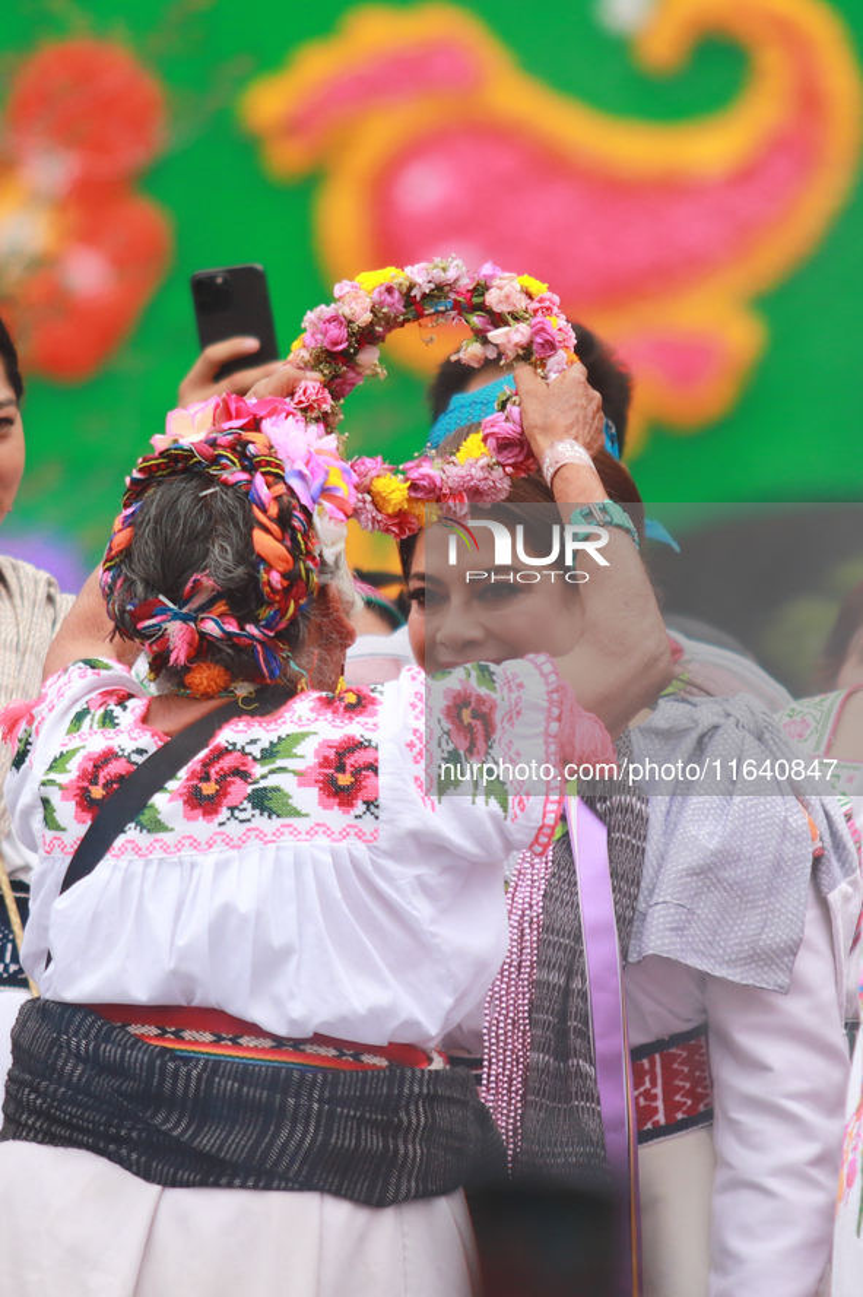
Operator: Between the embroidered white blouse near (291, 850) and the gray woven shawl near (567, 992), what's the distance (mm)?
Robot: Approximately 367 millimetres
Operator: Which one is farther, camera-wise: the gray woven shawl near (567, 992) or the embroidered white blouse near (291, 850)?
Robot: The gray woven shawl
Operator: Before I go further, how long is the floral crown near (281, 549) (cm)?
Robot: Approximately 27.0 centimetres
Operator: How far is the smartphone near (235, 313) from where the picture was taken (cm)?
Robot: Approximately 207.3 centimetres
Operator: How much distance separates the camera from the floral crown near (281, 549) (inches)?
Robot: Approximately 56.9 inches
